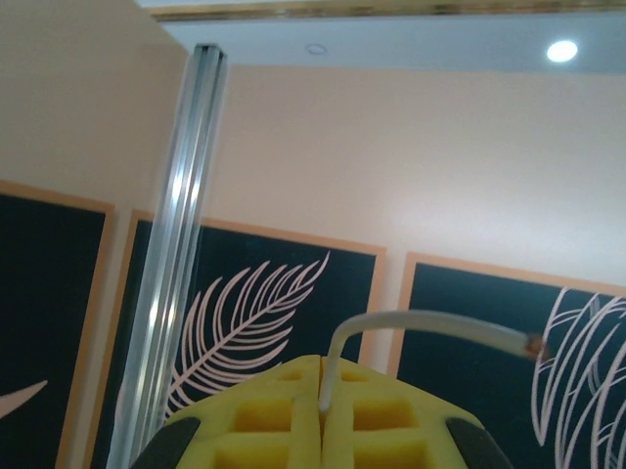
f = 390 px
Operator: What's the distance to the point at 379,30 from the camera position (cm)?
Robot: From where the picture was taken, the point at 379,30 is about 196.1 centimetres away.
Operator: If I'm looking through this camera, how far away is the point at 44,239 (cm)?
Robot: Along the camera's viewing axis, the point at 44,239 is 32.9 centimetres out.
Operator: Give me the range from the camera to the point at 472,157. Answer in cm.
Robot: From where the picture was taken, the point at 472,157 is about 38.6 centimetres away.
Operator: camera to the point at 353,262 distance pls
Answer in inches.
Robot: The camera is separated from the point at 353,262 by 16.3 inches.
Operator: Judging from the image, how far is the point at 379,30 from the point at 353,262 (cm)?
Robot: A string stretched from the point at 379,30 to the point at 353,262 would measure 191.1 centimetres.
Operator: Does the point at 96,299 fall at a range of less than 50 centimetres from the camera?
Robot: yes
